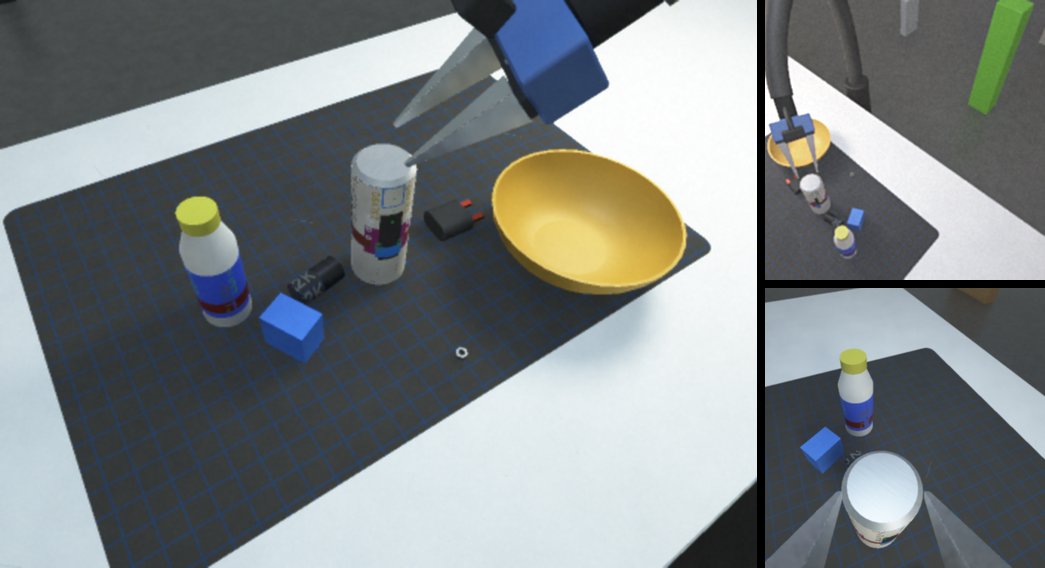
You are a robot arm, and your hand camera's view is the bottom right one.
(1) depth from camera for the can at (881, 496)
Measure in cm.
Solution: Roughly 12 cm.
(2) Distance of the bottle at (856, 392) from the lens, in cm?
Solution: It's about 22 cm away.
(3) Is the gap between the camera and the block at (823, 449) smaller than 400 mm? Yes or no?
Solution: Yes.
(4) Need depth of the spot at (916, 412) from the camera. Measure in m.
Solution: About 0.34 m from the camera.
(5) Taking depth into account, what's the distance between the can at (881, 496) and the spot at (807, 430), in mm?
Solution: That's roughly 227 mm.
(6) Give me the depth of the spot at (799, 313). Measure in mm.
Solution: Approximately 504 mm.
